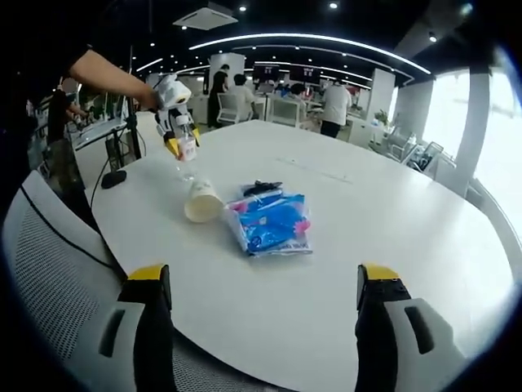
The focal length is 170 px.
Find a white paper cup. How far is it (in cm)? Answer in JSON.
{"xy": [202, 202], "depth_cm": 30.6}
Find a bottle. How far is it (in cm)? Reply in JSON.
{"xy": [187, 151], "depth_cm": 39.5}
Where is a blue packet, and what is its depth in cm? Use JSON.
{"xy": [269, 222], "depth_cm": 29.1}
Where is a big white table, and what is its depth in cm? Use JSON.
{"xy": [391, 205], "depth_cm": 44.0}
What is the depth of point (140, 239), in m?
0.26
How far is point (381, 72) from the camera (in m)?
3.33
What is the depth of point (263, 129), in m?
0.98
